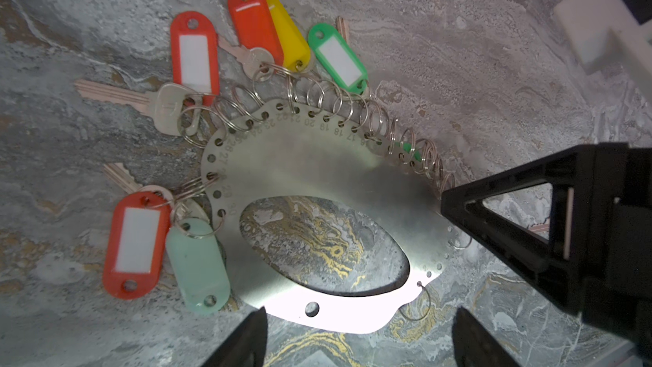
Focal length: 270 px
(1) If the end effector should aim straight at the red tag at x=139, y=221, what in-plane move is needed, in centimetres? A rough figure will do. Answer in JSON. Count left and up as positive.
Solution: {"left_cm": 11, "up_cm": 1}
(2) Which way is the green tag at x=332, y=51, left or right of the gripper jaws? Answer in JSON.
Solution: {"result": "left"}
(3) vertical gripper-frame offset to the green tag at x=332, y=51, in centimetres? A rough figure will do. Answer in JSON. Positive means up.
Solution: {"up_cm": 8}
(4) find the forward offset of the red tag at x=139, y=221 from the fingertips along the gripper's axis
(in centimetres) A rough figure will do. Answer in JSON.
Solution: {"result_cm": 4}
